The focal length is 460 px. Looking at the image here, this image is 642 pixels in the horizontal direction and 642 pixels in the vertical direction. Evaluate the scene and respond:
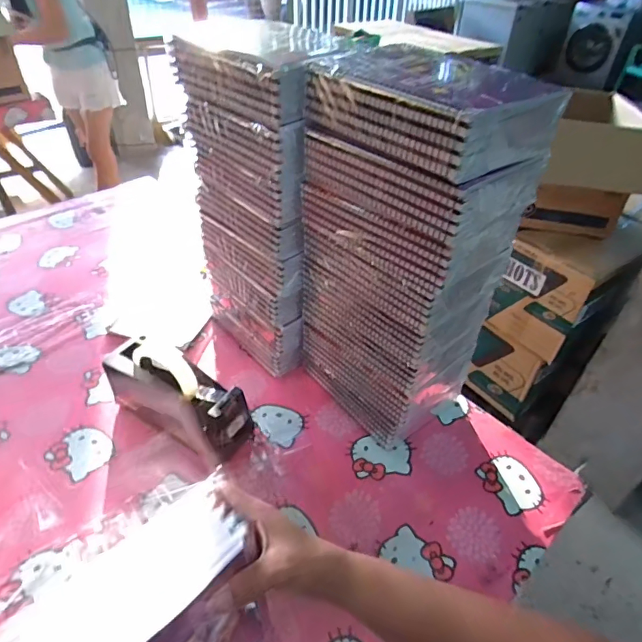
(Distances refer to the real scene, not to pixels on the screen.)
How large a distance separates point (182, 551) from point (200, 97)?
47.8cm

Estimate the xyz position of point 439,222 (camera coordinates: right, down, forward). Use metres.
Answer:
(0.104, -0.087, 0.407)

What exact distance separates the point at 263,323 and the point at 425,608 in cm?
43.3

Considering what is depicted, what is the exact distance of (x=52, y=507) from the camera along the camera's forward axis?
56.8 cm

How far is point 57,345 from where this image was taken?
2.534 ft

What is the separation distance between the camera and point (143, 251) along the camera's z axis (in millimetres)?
998

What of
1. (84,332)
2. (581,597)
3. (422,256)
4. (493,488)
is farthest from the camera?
(581,597)

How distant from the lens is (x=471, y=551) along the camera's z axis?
544mm

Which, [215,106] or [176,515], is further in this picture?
[215,106]

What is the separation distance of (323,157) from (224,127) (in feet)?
0.461

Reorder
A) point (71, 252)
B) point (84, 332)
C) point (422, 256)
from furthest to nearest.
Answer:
point (71, 252) → point (84, 332) → point (422, 256)

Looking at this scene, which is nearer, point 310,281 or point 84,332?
point 310,281

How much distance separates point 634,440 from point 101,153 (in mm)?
2568

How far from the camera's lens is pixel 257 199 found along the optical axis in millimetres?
550

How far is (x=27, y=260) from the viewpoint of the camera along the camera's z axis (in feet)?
3.113

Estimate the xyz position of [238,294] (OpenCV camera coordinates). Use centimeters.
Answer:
(-12.6, -4.1, 70.4)

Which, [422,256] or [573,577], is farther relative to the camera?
[573,577]

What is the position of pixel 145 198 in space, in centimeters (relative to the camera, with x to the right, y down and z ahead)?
(-44.1, -30.8, 116.4)

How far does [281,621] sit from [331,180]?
1.527 feet

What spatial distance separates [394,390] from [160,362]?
0.308m

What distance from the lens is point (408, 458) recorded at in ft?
2.102

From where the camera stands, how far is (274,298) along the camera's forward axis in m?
0.634

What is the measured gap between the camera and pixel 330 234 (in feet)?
1.767
